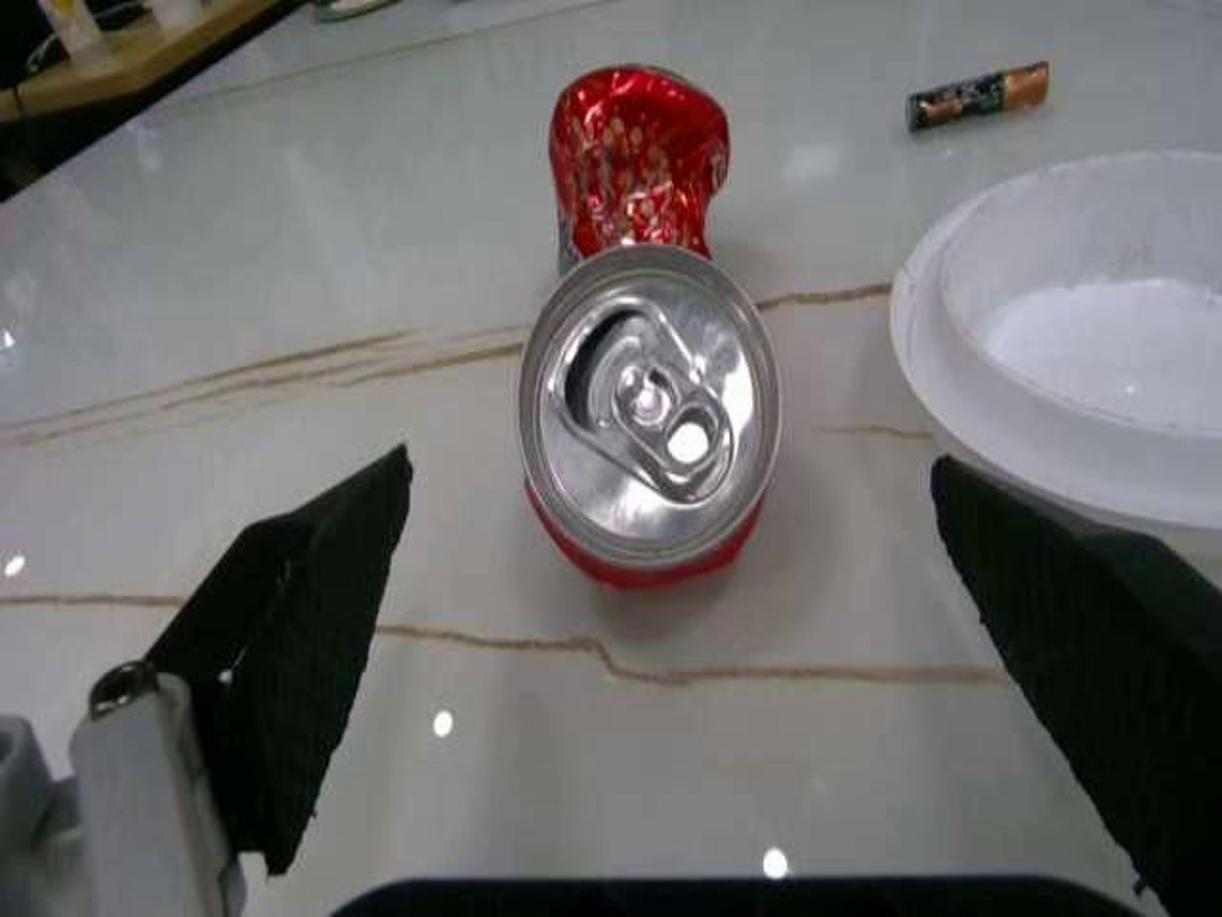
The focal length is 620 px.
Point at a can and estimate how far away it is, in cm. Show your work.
Position in the image: (646, 402)
Edges: (518, 431), (779, 396)
Span in the image = √((779 - 518)² + (431 - 396)²) = 263 px
True span ≈ 5.2 cm
Distance from the camera = focal length × true span / span in the image = 620 × 5.2 / 263 = 12.3 cm
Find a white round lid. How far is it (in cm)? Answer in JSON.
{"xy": [1089, 344], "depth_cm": 14.4}
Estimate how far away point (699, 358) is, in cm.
12.4
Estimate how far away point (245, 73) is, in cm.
58.6
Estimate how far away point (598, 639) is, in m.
0.134
